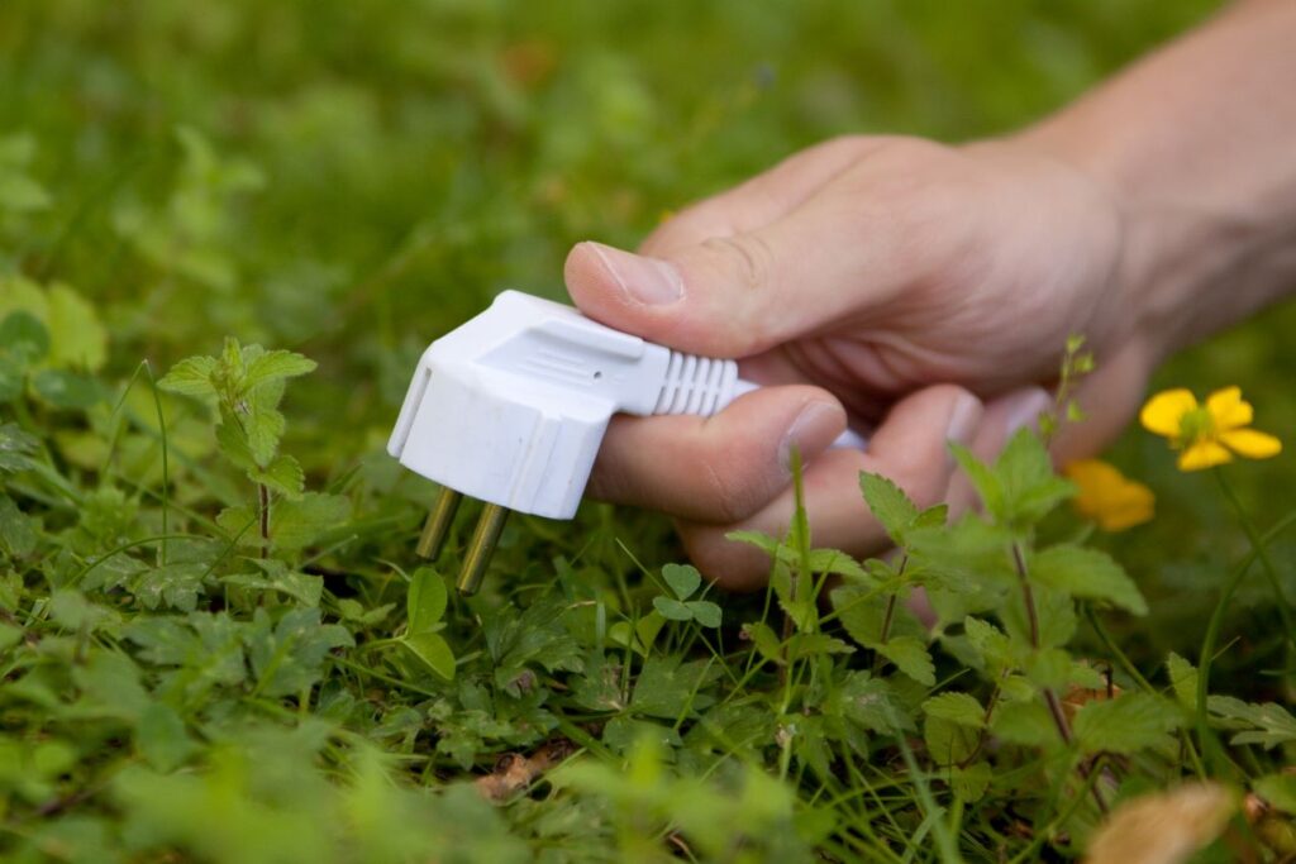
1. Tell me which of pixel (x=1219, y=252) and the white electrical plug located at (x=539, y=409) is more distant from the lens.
pixel (x=1219, y=252)
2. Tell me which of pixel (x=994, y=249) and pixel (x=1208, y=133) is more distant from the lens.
pixel (x=1208, y=133)
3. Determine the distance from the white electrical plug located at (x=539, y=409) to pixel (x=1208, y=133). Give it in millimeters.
234
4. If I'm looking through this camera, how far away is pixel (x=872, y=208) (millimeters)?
416
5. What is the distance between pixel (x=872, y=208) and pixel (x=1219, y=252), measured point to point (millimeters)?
139
